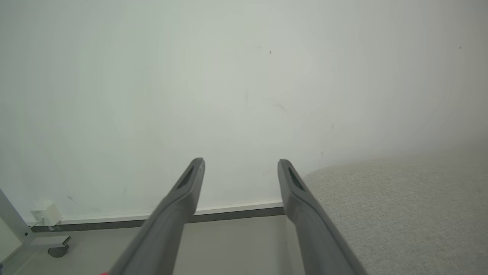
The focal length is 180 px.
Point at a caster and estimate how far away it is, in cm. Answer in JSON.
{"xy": [56, 252], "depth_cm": 69.3}
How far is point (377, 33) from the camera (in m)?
0.482
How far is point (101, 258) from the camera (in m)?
0.685
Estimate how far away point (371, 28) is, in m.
0.478
